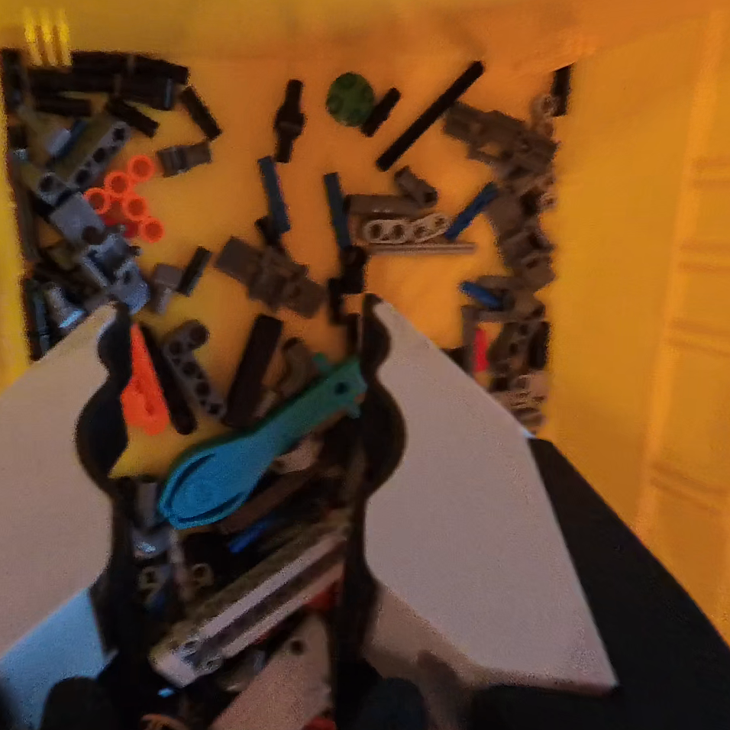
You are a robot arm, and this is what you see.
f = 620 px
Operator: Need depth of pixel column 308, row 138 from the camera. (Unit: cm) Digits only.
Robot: 19.5
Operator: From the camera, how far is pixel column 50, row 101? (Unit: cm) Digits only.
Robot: 15.5
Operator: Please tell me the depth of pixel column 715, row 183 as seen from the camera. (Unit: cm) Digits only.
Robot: 19.3
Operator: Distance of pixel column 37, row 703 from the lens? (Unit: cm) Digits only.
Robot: 6.1
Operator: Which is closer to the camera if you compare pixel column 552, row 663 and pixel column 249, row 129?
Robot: pixel column 552, row 663
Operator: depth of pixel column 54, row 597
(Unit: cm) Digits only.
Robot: 6.4
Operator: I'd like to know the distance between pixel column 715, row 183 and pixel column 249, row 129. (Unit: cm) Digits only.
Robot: 13.3
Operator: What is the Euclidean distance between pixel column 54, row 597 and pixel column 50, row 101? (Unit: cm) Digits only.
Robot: 14.5
